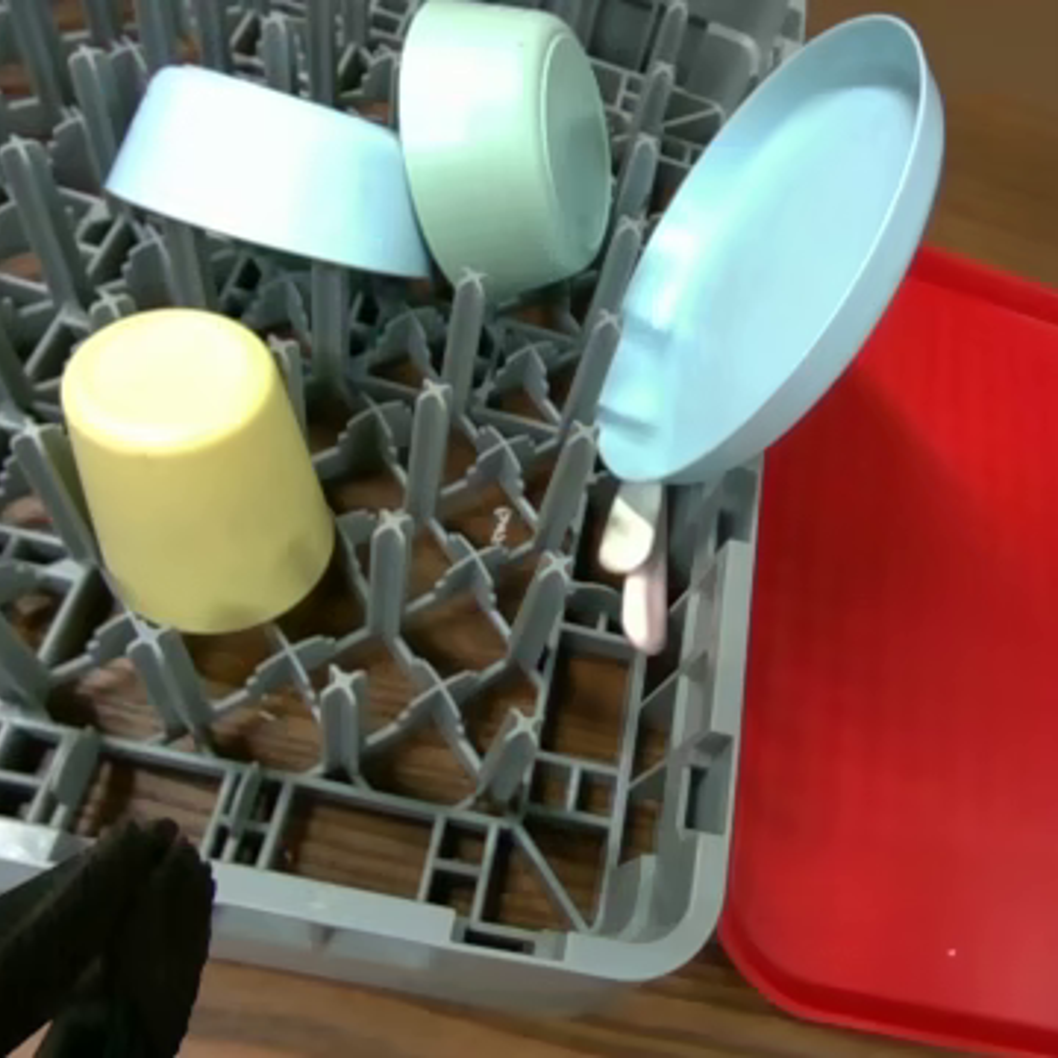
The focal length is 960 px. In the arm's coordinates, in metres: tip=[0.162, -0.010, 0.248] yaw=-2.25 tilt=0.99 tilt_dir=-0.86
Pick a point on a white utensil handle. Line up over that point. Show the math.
White utensil handle: pixel (642, 574)
Spot straight below the gripper: (464, 992)
Error right in the image ≈ 0.051 m
Error up in the image ≈ 0.143 m
Image right, in the arm's axes = (cos(yaw), sin(yaw)) = (cos(-2.25), sin(-2.25)) = (-0.628, -0.778)
Image up, in the arm's axes = (-sin(yaw), cos(yaw)) = (0.778, -0.628)
Move = error right × image right + error up × image up = 0.051 × (-0.628, -0.778) + 0.143 × (0.778, -0.628) = (0.079, -0.129) m
Goal = tip + move = (0.162, -0.010) + (0.079, -0.129) = (0.241, -0.139) m
Distance to move = √(0.079² + (-0.129)²) = 0.151 m
Already lined up (within 0.02 m)? 0.151 ≥ 0.02, so no
